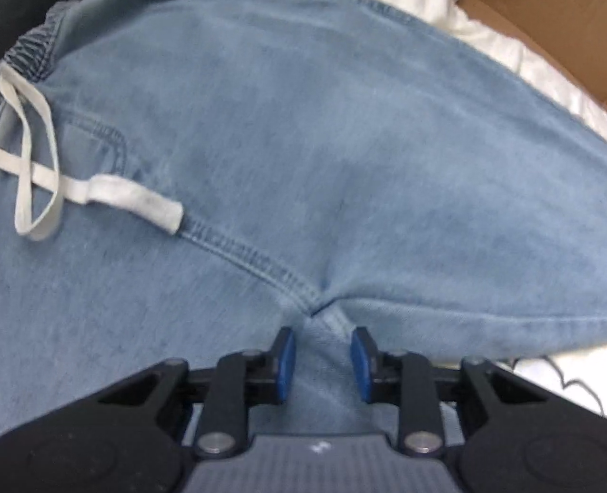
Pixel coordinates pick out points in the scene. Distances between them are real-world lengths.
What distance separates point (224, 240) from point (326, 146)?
0.084 metres

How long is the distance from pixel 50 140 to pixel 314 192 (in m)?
0.165

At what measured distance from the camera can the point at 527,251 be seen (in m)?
0.214

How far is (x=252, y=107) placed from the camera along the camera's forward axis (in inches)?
8.08

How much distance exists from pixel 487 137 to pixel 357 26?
0.447 feet

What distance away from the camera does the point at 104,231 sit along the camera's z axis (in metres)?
0.169

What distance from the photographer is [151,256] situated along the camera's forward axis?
0.553 feet

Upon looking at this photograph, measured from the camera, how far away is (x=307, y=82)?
0.724ft

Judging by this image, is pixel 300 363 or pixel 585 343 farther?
pixel 585 343

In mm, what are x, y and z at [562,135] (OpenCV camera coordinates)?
(251, -110, 271)

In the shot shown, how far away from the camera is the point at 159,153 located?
0.598 feet

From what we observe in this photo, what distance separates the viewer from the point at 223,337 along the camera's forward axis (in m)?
0.161

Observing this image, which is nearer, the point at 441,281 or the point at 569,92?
the point at 441,281

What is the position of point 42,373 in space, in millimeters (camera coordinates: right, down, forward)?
(-137, 66, 142)

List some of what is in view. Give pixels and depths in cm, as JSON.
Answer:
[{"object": "white drawstring", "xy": [38, 158], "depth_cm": 17.2}, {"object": "light-blue denim trousers", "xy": [323, 148], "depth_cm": 20.8}]

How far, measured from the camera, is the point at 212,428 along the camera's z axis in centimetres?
6.6

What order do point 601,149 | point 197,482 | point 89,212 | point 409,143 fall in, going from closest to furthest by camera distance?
point 197,482
point 89,212
point 409,143
point 601,149

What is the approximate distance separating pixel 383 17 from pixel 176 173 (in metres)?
0.221
